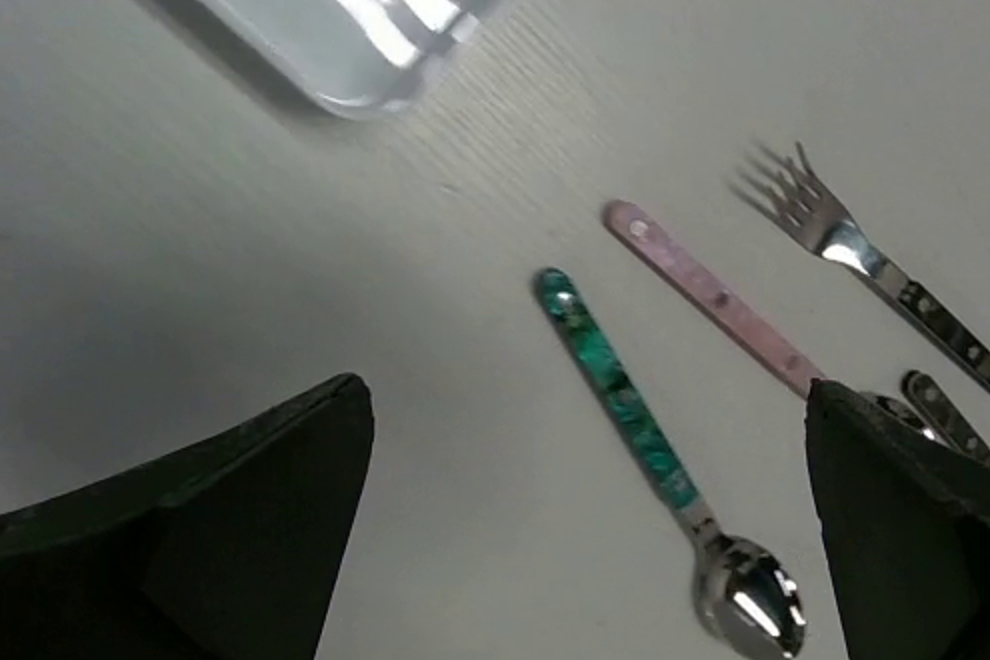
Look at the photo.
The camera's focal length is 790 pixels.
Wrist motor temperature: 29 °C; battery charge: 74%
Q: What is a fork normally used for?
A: Picking up and eating food
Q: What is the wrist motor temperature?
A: The wrist motor temperature is 29 °C.
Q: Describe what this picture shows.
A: Between two dark gripper fingers, several pieces of cutlery with coloured handles lie on a pale surface, with part of a clear container at the top.
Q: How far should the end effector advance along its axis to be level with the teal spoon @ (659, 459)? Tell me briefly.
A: 6.8 cm ahead.
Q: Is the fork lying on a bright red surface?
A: No, the surface under the fork is pale grey or off-white.
